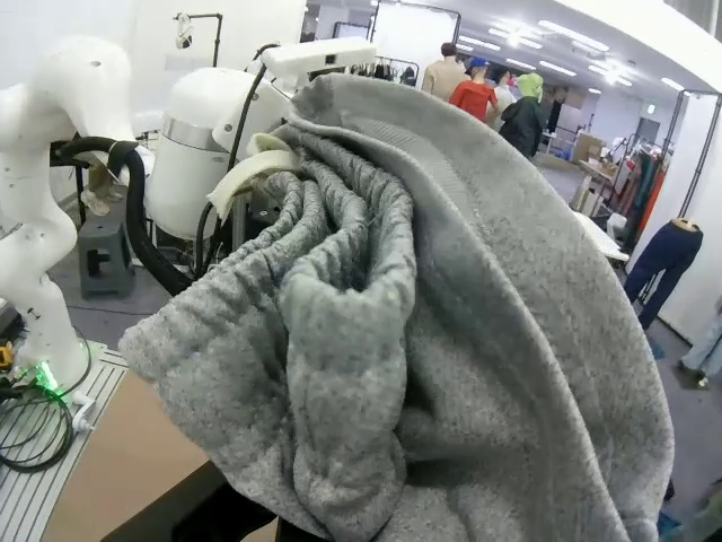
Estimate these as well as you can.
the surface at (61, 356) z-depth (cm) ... 74
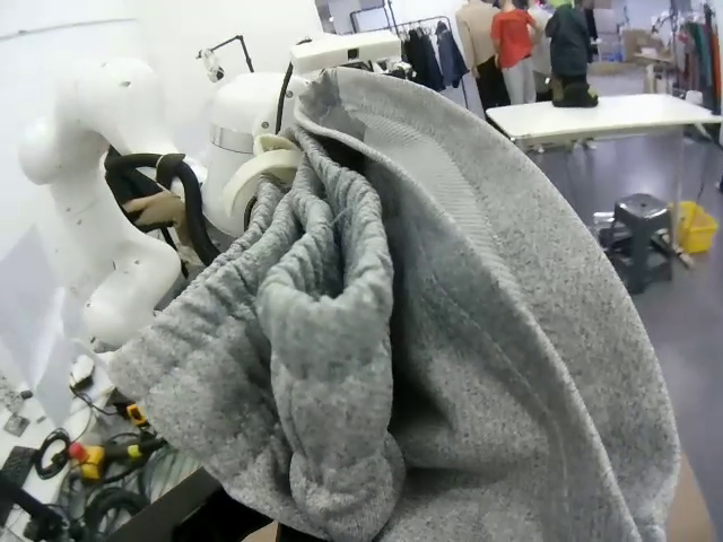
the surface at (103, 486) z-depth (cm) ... 71
